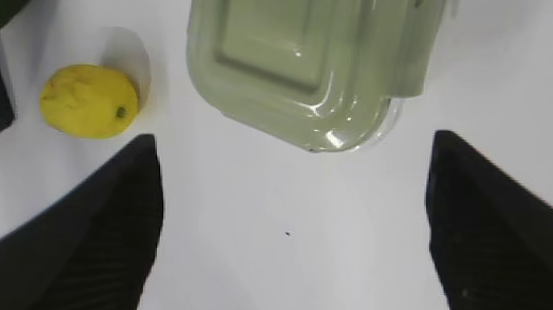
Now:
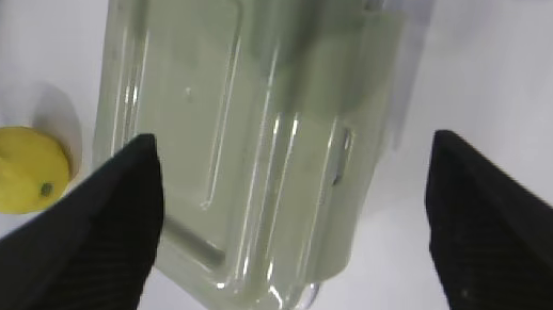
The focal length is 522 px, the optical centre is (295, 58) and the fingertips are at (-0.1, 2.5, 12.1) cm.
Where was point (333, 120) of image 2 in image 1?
out of view
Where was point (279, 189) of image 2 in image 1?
[370, 9]
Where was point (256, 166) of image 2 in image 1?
out of view
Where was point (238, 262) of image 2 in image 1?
[332, 84]
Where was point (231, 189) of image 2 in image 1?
[324, 24]
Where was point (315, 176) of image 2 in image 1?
out of view
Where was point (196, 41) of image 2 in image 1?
out of view
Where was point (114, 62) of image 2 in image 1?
out of view
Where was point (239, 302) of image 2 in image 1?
[334, 121]
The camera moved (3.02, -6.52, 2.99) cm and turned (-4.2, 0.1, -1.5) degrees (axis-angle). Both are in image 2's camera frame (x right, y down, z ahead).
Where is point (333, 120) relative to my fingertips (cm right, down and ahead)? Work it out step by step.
Same point in image 1: out of view, so can't triangulate
Depth by eye ~ 14.0 cm
Right of the camera = (x - centre x) * depth / focal length = (333 - 295) * 14.0 / 522 = 1.0 cm
Down from the camera = (y - centre y) * depth / focal length = (120 - 58) * 14.0 / 522 = 1.7 cm
Offset = (right, down, depth) - fingertips = (1.0, 1.7, 14.0) - (-0.1, 2.5, 12.1) = (1.1, -0.8, 1.9) cm
Would the fingertips close on that exact spot? no
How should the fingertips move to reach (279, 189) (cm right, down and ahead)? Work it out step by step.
Same point in image 1: (370, 9)
Lens distortion: small
Corrected for the turn = (370, 9) rotated by (4.2, -0.1, 1.5) degrees = (372, -28)
Parallax in y = -28 - 189 = -217 px
Pixels from centre = -28 - 58 = -86 px
Depth = (focal length * move down - pixels from centre * move ahead) / parallax = (522 * (-6.52) - (-86) * 2.99) / (-217) = (-3403.44 - (-257.14)) / (-217) = -3146.3 / (-217) = 14.5 cm
Right of the camera = (x - centre x) * depth / focal length = (279 - 295) * 14.5 / 522 = -0.4 cm
Down from the camera = (y - centre y) * depth / focal length = (189 - 58) * 14.5 / 522 = 3.6 cm
Offset = (right, down, depth) - fingertips = (-0.4, 3.6, 14.5) - (-0.1, 2.5, 12.1) = (-0.3, 1.1, 2.4) cm
Would the fingertips close on that exact spot? no
